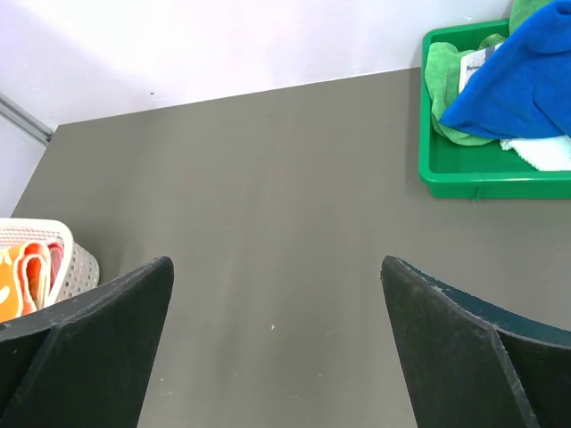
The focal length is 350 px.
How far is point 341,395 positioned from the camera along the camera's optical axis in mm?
361

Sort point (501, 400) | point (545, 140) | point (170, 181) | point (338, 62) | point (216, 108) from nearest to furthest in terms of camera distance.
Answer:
point (501, 400) → point (545, 140) → point (338, 62) → point (170, 181) → point (216, 108)

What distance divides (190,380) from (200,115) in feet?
1.472

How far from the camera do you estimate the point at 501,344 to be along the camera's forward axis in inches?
2.73

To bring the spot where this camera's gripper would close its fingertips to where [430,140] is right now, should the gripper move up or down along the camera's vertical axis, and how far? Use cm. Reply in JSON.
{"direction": "up", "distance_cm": 11.0}

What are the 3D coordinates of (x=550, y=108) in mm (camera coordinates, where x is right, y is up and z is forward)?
(282, 115, 367)

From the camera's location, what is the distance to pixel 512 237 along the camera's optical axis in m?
0.380

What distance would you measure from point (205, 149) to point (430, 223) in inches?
14.97

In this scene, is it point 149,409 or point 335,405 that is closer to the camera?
point 335,405

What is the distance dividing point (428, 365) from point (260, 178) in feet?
1.466

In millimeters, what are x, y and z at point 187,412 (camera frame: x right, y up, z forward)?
(-113, -227, 401)

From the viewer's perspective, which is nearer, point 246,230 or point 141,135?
point 246,230

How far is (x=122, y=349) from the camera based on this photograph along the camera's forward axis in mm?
101

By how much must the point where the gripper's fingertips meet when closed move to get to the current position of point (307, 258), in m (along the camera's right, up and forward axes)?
(0.032, -0.032, 0.297)

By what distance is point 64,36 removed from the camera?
0.569m

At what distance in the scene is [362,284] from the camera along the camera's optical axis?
0.408 m

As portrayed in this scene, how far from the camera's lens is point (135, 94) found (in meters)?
0.670

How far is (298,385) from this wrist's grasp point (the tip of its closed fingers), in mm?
282

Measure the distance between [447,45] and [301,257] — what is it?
32.5 centimetres

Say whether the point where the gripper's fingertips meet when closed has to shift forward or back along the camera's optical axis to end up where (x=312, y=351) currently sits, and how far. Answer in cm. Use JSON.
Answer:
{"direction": "forward", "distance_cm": 24.1}

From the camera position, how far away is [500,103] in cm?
38.3

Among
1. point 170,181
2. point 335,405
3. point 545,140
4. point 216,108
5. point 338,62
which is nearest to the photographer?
point 335,405

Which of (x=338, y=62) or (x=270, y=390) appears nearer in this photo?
(x=270, y=390)

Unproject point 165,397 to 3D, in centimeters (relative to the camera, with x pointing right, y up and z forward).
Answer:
(-14.5, -21.8, 41.8)

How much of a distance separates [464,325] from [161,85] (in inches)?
26.57

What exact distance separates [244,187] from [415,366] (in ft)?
1.449

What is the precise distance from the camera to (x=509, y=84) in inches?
14.51
